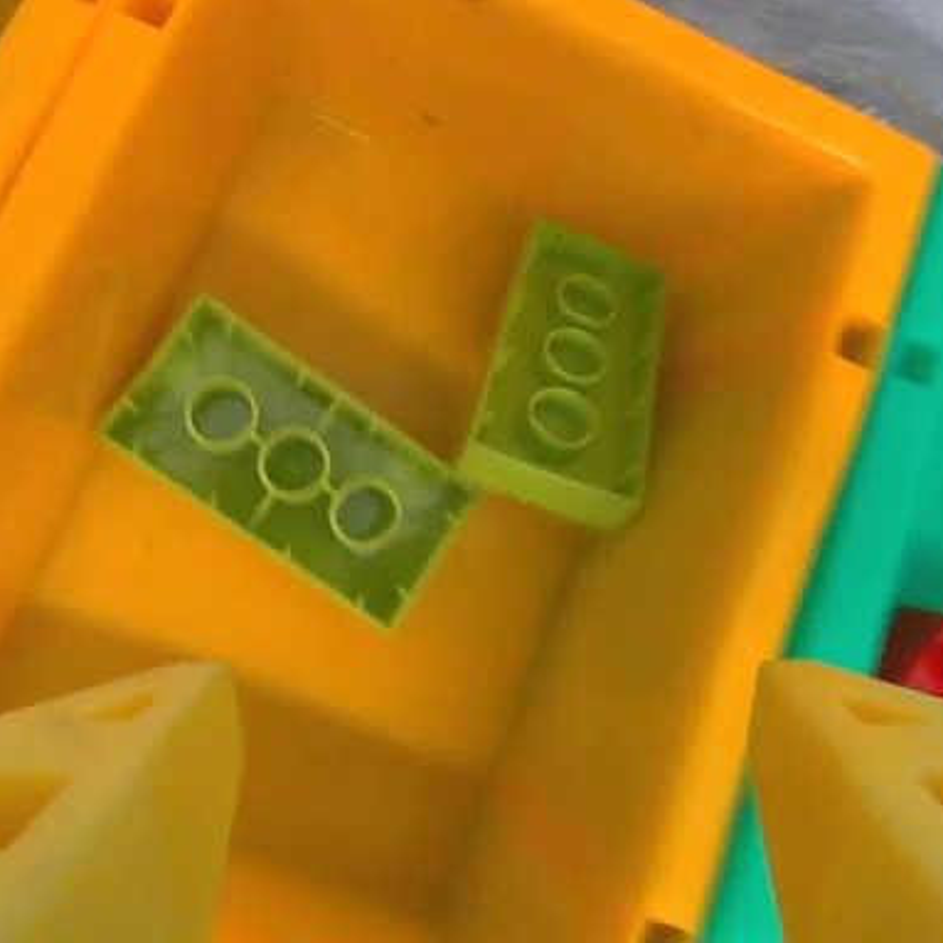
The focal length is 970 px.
Question: Ignoring left-right and up-down, how far ahead of the fingers along the gripper's axis is the end orange plastic bin at (328, 107) (cm)?
Answer: Something like 13.2 centimeters.

Question: Tell the distance of the fingers tips to the lime green plastic brick at (257, 437). (Unit: cm)
Answer: The fingertips are 9.4 centimeters from the lime green plastic brick at (257, 437).

Question: How much should the hand move in the plane at right angles to the fingers to point right at the end orange plastic bin at (328, 107) (cm)?
Answer: The move is 3.4 centimeters to the left and 3.2 centimeters up.

